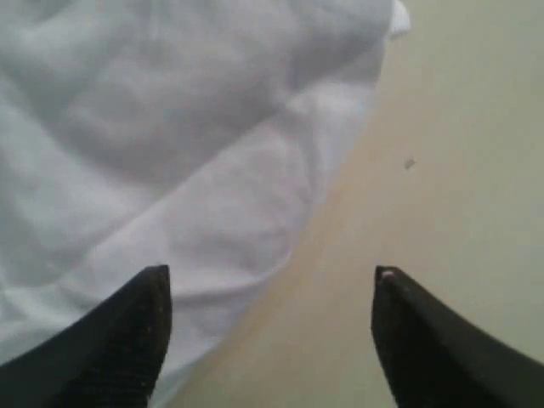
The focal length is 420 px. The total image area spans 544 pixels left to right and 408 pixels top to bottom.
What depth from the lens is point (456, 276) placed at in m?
0.18

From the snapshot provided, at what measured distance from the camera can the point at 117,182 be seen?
15.3 centimetres

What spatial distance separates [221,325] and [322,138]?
0.274ft

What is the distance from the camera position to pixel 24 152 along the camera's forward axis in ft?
0.49

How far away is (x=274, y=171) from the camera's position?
0.16 metres

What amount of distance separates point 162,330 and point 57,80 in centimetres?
9.4

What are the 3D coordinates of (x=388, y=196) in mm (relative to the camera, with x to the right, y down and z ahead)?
(47, 5, 167)

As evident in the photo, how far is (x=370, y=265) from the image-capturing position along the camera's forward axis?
0.17 m

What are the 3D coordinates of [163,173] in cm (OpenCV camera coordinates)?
(-4.0, -0.4, 15.6)

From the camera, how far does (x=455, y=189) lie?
0.17 meters

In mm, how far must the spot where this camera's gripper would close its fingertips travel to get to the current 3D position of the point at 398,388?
38

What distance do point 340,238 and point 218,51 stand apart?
3.34 inches

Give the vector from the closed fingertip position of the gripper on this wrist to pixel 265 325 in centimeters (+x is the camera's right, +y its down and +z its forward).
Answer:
(-0.4, 2.5, 4.9)

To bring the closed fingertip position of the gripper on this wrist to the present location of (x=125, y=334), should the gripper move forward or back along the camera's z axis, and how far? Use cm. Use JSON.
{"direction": "back", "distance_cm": 3.4}

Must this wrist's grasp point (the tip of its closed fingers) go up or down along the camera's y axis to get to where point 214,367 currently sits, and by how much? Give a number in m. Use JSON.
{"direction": "down", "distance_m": 0.042}

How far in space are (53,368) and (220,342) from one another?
0.11 meters

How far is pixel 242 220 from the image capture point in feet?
0.53

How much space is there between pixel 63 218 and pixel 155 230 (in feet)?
0.11

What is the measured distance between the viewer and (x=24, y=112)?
146 millimetres

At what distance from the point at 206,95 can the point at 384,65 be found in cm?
6.8

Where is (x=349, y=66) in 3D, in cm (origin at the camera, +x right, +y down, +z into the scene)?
(3.0, -4.4, 15.7)

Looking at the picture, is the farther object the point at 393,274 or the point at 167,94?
the point at 167,94

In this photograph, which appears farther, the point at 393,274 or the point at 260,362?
the point at 260,362

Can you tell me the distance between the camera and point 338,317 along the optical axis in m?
0.17

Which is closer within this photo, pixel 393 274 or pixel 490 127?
pixel 393 274
